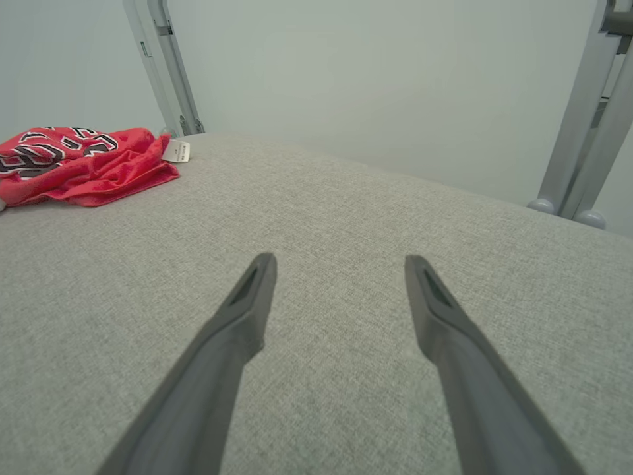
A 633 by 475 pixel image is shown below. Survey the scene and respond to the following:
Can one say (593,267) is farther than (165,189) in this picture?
No

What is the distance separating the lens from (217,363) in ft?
0.228

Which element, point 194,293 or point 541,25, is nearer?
point 194,293

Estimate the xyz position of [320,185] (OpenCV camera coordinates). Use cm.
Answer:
(0.4, -4.8, 29.7)

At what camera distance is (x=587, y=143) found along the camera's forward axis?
1.371 feet

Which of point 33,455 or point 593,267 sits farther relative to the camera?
point 593,267

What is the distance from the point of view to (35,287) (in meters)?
0.221

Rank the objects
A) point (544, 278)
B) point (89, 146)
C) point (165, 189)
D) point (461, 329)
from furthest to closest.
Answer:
point (89, 146), point (165, 189), point (544, 278), point (461, 329)

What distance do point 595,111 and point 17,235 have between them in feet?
2.139

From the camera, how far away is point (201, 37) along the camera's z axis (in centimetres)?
83.3

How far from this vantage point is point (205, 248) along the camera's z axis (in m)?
0.229

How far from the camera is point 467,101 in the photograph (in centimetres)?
49.3

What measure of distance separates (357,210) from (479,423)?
0.658 feet

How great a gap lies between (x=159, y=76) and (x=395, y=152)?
2.299ft

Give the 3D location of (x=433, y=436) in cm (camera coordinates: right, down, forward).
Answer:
(4.4, 7.4, 11.8)

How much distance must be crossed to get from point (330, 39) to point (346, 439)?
2.142ft

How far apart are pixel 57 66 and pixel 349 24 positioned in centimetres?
65.5

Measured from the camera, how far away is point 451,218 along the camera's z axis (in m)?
0.237

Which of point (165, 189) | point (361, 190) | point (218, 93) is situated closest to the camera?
point (361, 190)

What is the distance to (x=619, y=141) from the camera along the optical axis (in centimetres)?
39.2

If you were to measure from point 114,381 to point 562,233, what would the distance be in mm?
281

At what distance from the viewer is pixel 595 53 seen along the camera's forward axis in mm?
368

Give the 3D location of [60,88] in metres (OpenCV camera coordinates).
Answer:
(-0.580, -0.339, 0.733)
